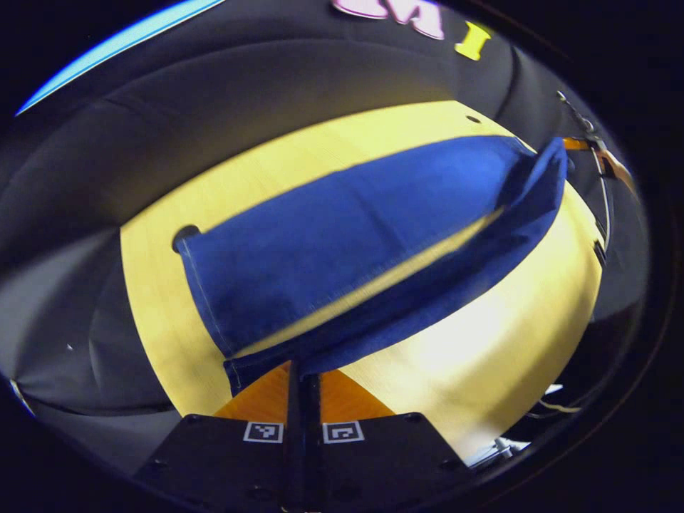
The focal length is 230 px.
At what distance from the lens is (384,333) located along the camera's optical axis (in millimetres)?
186

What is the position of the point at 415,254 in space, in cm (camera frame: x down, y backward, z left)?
(-0.2, -22.9, -7.6)

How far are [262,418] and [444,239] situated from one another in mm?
244

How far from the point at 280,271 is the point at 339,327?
0.084 m

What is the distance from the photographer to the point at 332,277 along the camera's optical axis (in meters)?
0.217

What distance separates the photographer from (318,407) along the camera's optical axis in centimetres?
8.1

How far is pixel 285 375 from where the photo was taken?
113 mm

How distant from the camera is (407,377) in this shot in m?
0.189

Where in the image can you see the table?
(491,342)

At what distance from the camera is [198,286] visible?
8.28 inches

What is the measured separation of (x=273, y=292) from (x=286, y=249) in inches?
2.04

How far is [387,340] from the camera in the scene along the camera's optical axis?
18.6 cm

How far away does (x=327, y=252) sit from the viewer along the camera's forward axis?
227 mm

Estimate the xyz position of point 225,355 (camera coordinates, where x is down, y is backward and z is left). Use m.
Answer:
(0.112, -0.183, 0.111)

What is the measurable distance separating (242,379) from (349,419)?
14.6 centimetres

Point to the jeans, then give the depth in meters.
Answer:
(348, 249), 0.229 meters
